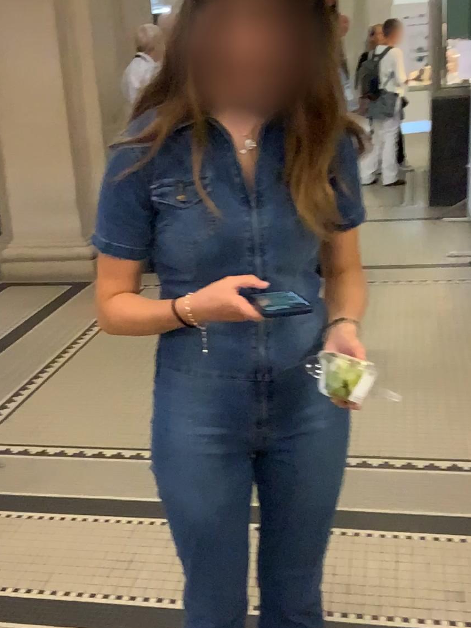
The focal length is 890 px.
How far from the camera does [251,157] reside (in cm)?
144

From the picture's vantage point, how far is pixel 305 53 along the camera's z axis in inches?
53.1

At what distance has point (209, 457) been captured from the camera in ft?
4.93

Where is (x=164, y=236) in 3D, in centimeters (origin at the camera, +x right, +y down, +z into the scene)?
(-12, -13, 145)

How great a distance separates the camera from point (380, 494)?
3022mm

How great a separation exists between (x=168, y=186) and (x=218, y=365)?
0.99ft

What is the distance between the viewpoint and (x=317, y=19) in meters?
1.33

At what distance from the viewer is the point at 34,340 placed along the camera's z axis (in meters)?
4.86

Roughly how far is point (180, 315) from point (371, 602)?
4.47 ft

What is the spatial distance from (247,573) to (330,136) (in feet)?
2.84

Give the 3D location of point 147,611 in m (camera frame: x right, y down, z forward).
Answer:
(-0.24, 0.82, 2.40)

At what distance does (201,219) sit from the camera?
4.63 feet

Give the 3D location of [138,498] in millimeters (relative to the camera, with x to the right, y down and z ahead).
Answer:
(-342, 654, 3104)

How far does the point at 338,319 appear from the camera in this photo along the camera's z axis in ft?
5.09

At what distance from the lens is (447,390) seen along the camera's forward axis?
3.88 meters
